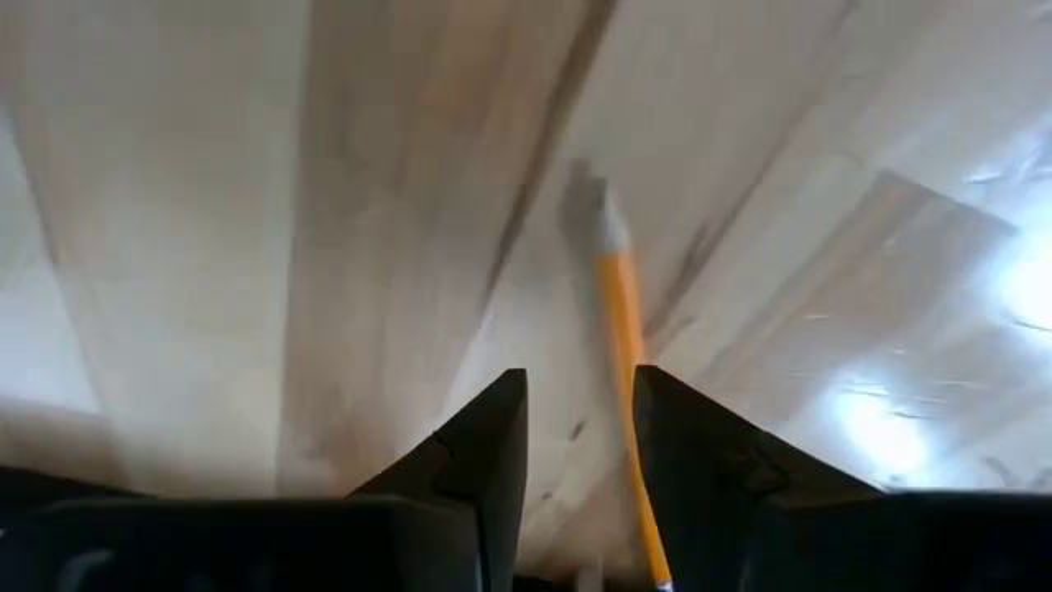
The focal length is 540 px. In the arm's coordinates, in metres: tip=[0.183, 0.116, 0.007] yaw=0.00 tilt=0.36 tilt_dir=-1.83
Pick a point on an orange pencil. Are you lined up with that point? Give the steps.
Orange pencil: pixel (622, 336)
Where the gripper would land: (589, 335)
Error right in the image ≈ 0.007 m
Error up in the image ≈ 0.001 m
Image right, in the arm's axes = (cos(yaw), sin(yaw)) = (cos(0.00), sin(0.00)) = (1.000, 0.000)
Image up, in the arm's axes = (-sin(yaw), cos(yaw)) = (0.000, 1.000)
Move = error right · image right + error up · image up = 0.007 · (1.000, 0.000) + 0.001 · (0.000, 1.000) = (0.007, 0.001) m
New position = tip + move = (0.183, 0.116) + (0.007, 0.001) = (0.190, 0.117) m
Length of the move = √(0.007² + 0.001²) = 0.007 m
Lined up (within 0.02 m)? 0.007 < 0.02, so yes
